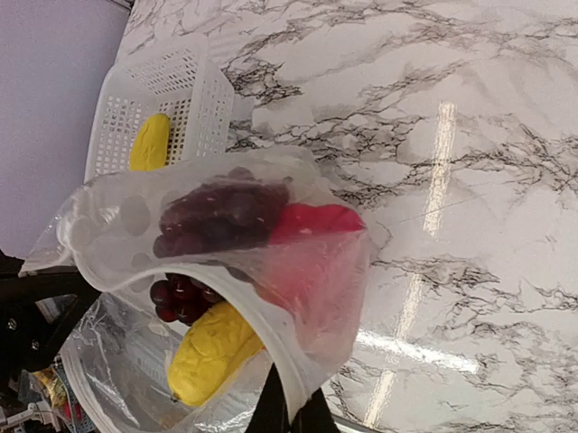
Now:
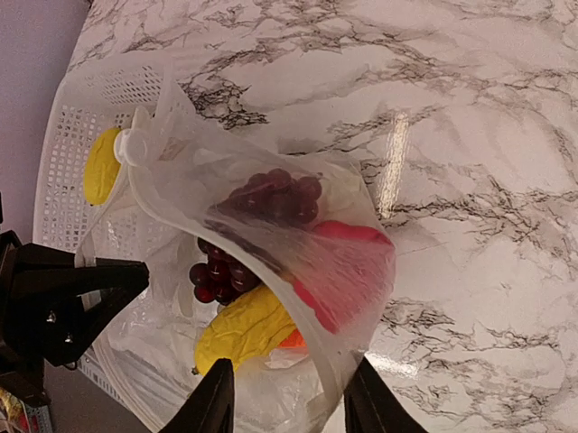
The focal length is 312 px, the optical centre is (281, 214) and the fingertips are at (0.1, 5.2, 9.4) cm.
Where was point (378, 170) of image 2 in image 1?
[410, 126]
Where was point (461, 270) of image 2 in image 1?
[502, 222]
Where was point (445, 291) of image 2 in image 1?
[487, 246]
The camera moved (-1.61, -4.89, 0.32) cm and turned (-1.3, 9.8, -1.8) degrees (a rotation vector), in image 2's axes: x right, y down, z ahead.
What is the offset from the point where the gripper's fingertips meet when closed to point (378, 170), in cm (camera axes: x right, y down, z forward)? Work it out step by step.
In image 1: (410, 126)
Lens distortion: too large to triangulate
Estimated depth ~ 31.3 cm
Right of the camera ~ 10.1 cm
Down from the camera ~ -4.6 cm
Offset = (right, down, depth) - fingertips = (10.1, -4.6, 31.3) - (0.1, 5.2, 9.4) = (10.0, -9.8, 21.9) cm
Would closing now pinch that exact spot? no
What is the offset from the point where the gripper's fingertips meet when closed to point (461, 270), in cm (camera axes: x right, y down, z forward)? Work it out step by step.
In image 1: (502, 222)
Lens distortion: too large to triangulate
Estimated depth ~ 27.9 cm
Right of the camera ~ 18.4 cm
Down from the camera ~ 5.7 cm
Offset = (right, down, depth) - fingertips = (18.4, 5.7, 27.9) - (0.1, 5.2, 9.4) = (18.3, 0.5, 18.5) cm
Would closing now pinch that exact spot? no
